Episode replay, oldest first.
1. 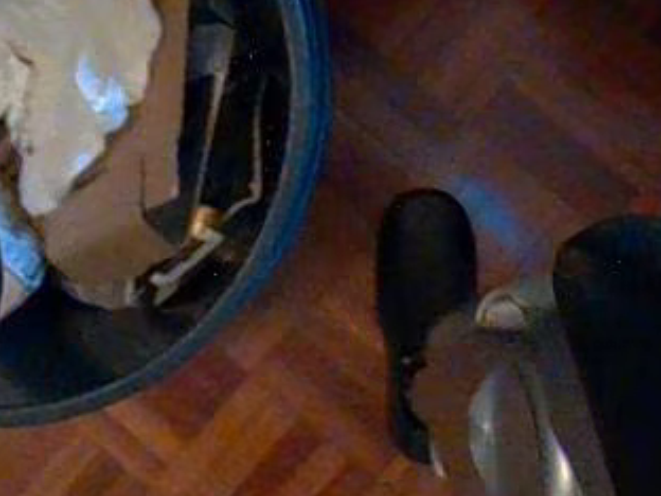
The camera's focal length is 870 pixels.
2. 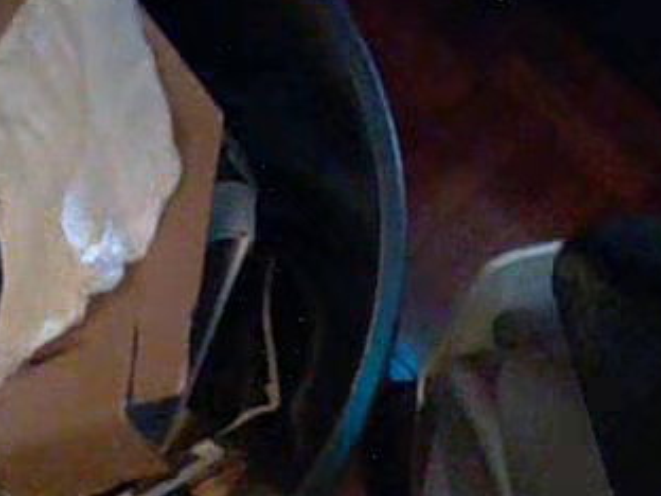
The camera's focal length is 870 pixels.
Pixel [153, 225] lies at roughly 28.2 cm from the camera.
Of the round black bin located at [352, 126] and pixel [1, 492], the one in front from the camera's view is the round black bin located at [352, 126].
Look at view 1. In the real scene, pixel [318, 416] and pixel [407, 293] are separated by 11.5 cm, point to point.
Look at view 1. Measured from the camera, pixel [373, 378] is 60.7 cm away.
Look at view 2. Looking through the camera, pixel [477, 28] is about 52.4 cm away.
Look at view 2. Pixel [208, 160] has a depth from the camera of 29.0 cm.
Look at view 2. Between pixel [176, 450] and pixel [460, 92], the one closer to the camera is pixel [176, 450].
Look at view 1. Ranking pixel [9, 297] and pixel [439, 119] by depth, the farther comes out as pixel [439, 119].
